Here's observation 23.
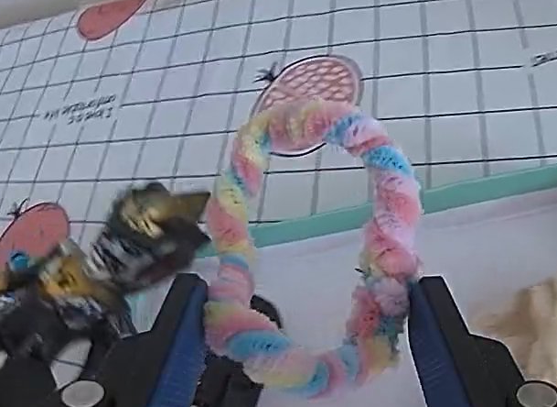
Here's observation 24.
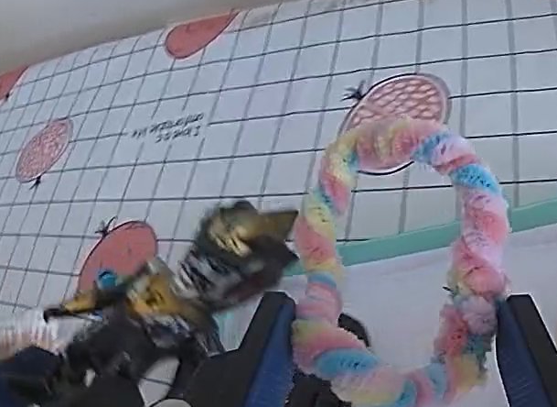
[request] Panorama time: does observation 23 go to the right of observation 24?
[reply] yes
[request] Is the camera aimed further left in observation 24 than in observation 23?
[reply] yes
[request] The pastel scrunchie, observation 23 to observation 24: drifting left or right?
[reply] right
